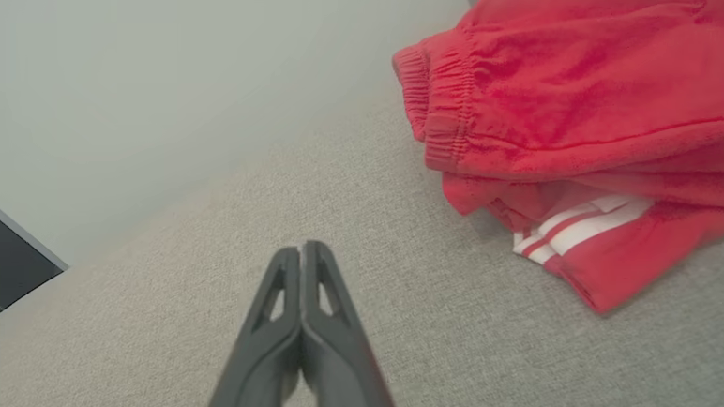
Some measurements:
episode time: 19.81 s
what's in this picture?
A dark gripper points out over a grey fabric-like surface, with red clothing at the upper right, a pale background behind and a dark object at the left edge.
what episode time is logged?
19.81 s
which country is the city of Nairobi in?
Kenya
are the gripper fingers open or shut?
The fingers look shut, with their tips together.
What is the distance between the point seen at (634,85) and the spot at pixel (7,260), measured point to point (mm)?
1970 mm
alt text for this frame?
Gripper camera view of red clothing with white stripes on a grey textured surface.
